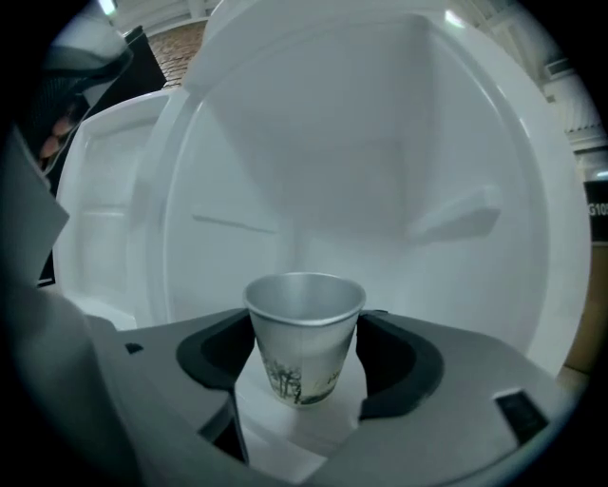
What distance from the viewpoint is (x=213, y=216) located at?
16.9cm

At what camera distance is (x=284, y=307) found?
100 mm

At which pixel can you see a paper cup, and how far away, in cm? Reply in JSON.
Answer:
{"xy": [304, 348], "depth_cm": 5.5}

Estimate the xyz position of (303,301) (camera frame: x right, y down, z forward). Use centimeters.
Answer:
(0.0, 4.6, 10.2)

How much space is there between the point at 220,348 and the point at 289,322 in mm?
32

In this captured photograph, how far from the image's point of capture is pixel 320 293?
100 mm

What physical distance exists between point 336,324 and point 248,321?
0.050m

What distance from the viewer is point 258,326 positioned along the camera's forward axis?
0.063m

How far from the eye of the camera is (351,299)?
8.6 cm

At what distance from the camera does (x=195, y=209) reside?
0.149 m

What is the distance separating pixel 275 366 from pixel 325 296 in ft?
0.183

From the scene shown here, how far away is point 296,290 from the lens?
10.1 cm

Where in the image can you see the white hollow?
[361, 180]

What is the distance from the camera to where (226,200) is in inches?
7.17

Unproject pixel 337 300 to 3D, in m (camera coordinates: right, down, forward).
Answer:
(0.024, 0.042, 0.095)
